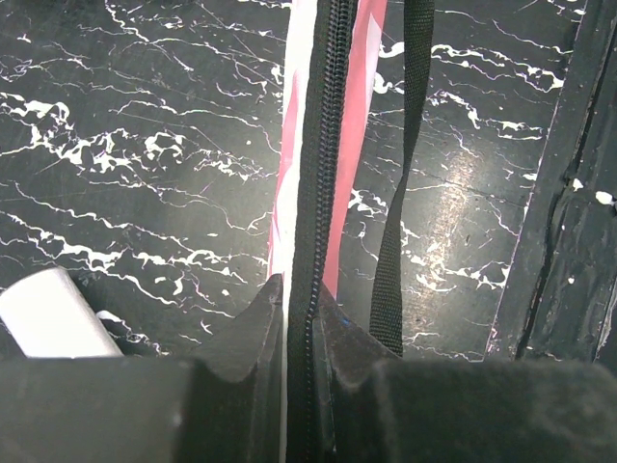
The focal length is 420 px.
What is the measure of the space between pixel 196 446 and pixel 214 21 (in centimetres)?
49.0

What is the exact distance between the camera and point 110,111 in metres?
0.443

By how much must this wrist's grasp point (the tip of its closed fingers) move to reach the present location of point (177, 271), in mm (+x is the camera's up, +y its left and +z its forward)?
(-21, 127, 270)

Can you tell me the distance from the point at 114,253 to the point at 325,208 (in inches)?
14.62

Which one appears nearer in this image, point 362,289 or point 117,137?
point 362,289

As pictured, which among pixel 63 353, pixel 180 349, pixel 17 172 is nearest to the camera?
pixel 63 353

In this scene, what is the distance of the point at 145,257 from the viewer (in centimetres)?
42.2

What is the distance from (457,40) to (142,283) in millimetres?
414

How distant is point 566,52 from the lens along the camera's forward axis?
44.0 centimetres

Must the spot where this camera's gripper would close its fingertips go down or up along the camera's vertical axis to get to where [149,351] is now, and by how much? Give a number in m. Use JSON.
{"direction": "down", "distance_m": 0.100}

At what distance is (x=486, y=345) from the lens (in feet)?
1.319

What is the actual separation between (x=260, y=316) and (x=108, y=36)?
18.62 inches

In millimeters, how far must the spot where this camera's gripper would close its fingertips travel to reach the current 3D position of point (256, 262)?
273

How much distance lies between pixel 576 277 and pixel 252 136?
355 millimetres

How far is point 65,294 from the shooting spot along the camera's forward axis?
0.367 metres

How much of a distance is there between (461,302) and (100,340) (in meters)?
0.337

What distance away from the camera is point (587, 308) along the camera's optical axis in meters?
0.407

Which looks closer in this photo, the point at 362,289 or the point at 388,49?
the point at 362,289

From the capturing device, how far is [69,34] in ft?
1.499

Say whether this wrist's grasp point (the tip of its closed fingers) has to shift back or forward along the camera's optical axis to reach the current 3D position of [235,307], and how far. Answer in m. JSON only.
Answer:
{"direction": "forward", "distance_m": 0.264}

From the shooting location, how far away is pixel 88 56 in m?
0.453

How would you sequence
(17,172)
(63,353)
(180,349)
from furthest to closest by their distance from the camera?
(17,172) → (180,349) → (63,353)

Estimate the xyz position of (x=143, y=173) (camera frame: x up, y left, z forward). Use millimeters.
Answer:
(61, 173, 433)

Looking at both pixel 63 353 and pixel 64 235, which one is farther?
pixel 64 235

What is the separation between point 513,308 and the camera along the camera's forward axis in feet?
1.347

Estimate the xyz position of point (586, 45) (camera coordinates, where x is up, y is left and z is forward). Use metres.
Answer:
(0.195, -0.292, 0.441)

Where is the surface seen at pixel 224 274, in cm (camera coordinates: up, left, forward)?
(-4.3, 8.5, 41.7)
